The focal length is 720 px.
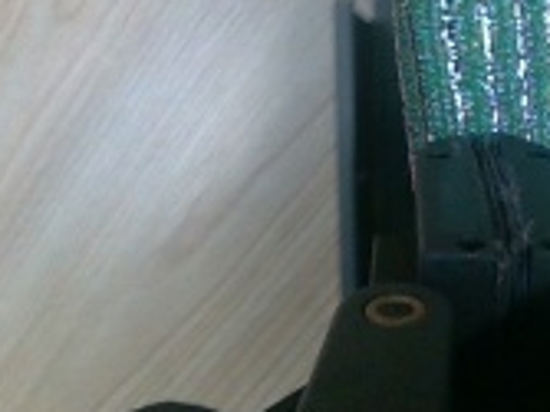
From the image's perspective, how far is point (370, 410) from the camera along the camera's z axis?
61mm

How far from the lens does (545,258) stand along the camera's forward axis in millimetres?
77

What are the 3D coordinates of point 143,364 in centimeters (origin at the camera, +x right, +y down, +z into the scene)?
(-3.1, 3.9, 18.9)

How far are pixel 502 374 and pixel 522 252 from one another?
0.048 ft

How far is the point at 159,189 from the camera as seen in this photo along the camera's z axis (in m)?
0.180

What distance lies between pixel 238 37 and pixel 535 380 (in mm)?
113

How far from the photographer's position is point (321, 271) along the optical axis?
0.172 m

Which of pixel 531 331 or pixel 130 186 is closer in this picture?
pixel 531 331

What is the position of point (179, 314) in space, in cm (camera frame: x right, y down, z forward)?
(-2.2, 2.6, 18.4)

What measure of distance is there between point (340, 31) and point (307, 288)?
6.1 centimetres

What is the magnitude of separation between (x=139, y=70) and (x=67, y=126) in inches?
0.91

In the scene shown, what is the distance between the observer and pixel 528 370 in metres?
0.080

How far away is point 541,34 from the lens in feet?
0.406

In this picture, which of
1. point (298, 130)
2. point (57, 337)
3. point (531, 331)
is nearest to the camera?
point (531, 331)

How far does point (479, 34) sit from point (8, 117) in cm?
12.0

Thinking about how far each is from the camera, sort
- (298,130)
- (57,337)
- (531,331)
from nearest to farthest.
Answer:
1. (531,331)
2. (298,130)
3. (57,337)

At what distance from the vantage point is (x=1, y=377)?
0.657 feet

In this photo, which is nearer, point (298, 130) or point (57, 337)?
point (298, 130)

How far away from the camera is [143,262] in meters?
0.184

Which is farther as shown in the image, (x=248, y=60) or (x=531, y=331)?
(x=248, y=60)

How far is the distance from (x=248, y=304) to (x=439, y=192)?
9.3 cm

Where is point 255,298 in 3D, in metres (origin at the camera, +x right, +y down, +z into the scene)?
(-0.004, 0.022, 0.178)

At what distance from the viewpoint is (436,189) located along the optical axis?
94mm
